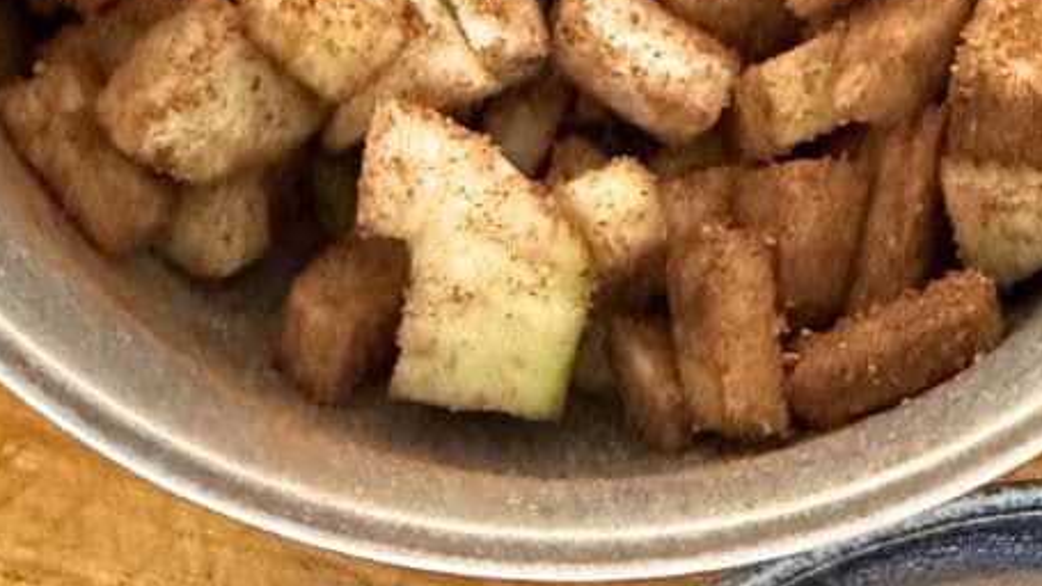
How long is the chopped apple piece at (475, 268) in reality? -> 3.0 centimetres
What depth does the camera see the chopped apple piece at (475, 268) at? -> 33.9 centimetres
